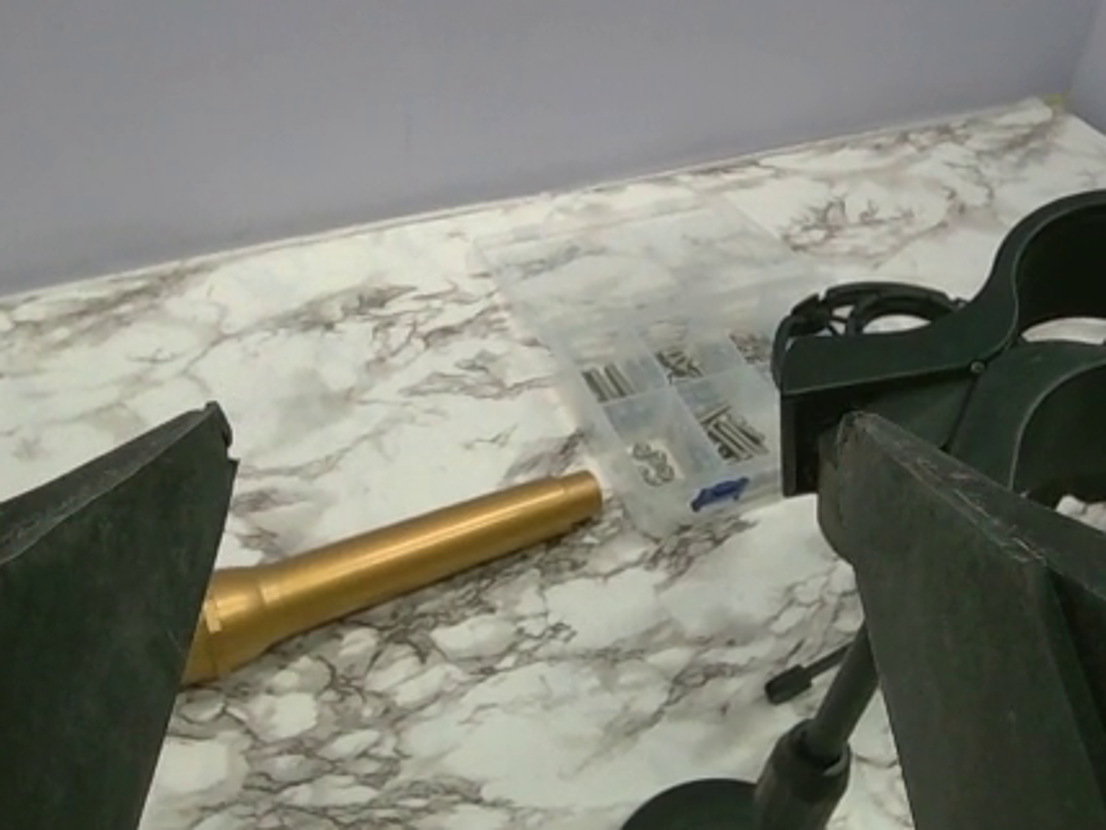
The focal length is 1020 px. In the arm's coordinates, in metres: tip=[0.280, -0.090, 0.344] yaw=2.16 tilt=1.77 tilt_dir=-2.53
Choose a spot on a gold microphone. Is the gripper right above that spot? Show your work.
Gold microphone: pixel (254, 608)
Spot straight below the gripper: below the picture
Error right in the picture ~ -0.115 m
Error up in the picture ~ 0.165 m
Picture right, in the arm's axes = (cos(yaw), sin(yaw)) = (cos(2.16), sin(2.16)) = (-0.556, 0.831)
Picture up, in the arm's axes = (-sin(yaw), cos(yaw)) = (-0.831, -0.556)
Move = error right * picture right + error up * picture up = -0.115 * (-0.556, 0.831) + 0.165 * (-0.831, -0.556) = (-0.073, -0.187) m
Goal = tip + move = (0.280, -0.090) + (-0.073, -0.187) = (0.207, -0.277) m
Length of the move = sqrt((-0.073)**2 + (-0.187)**2) = 0.201 m
Lined up (within 0.02 m)? 0.201 >= 0.02, so no
